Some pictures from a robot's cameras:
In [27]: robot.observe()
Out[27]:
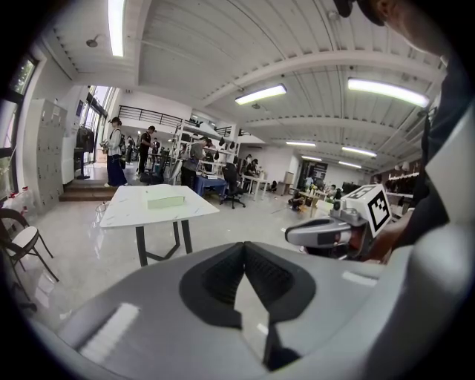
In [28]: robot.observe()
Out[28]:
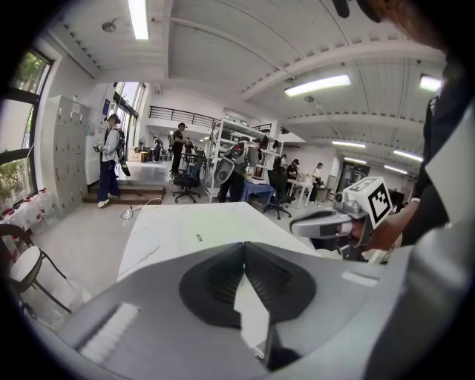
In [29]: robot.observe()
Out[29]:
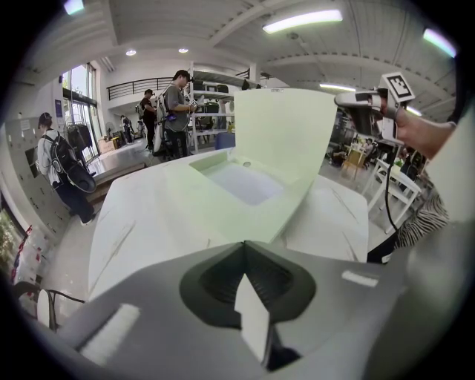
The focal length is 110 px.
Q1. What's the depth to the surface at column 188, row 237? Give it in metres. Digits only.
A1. 0.18

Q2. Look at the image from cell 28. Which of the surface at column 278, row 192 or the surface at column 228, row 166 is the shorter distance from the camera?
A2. surface at column 228, row 166

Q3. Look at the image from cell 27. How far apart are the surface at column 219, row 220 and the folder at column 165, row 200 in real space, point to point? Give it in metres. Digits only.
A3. 1.60

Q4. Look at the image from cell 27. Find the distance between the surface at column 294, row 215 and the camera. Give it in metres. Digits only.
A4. 3.24

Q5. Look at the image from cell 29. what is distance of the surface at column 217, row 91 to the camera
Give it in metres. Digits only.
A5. 1.89

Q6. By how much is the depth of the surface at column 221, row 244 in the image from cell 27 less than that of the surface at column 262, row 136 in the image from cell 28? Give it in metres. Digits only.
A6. 1.40

